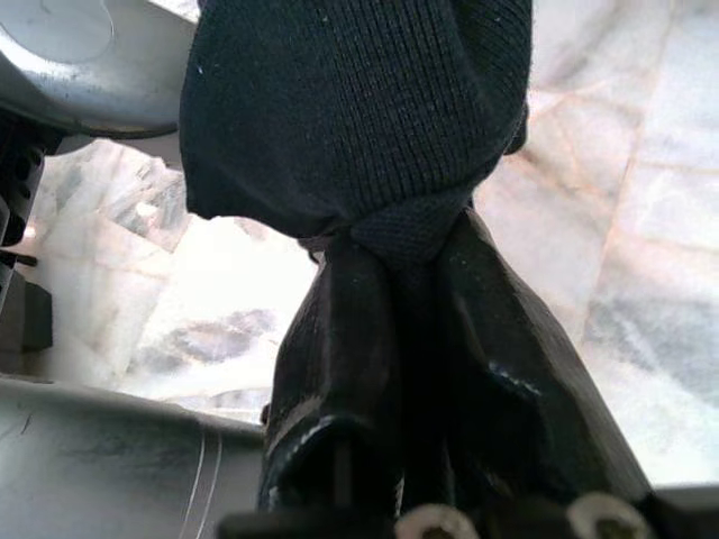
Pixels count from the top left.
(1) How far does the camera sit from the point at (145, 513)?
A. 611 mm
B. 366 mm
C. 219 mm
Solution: C
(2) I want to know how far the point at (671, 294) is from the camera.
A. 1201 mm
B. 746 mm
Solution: B
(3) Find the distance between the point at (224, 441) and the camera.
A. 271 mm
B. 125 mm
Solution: A
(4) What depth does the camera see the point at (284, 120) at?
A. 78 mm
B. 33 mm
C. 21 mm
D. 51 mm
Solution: A
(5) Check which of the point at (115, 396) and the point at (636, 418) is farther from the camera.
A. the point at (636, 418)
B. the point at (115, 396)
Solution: A
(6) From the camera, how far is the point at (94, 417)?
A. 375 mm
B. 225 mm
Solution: B
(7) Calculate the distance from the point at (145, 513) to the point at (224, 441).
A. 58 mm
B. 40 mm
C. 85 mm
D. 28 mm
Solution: A
